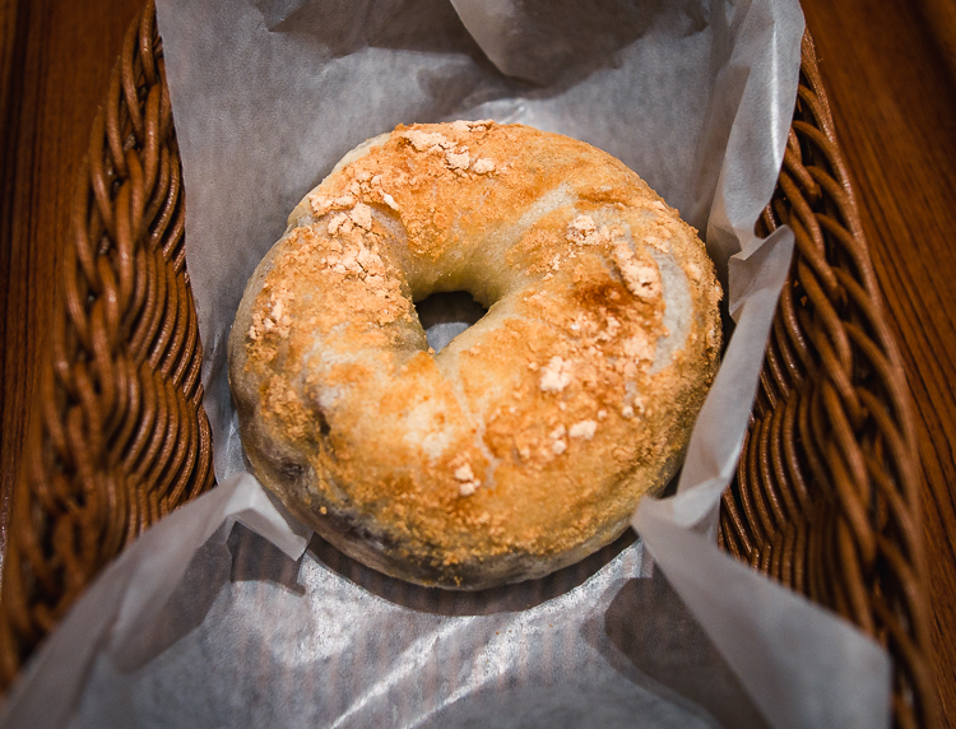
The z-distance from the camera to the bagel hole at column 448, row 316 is 19.2cm.
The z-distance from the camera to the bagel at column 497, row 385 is 14.7cm.
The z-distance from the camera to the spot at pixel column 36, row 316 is 18.5cm.
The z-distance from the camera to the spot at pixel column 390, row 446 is 14.5cm.
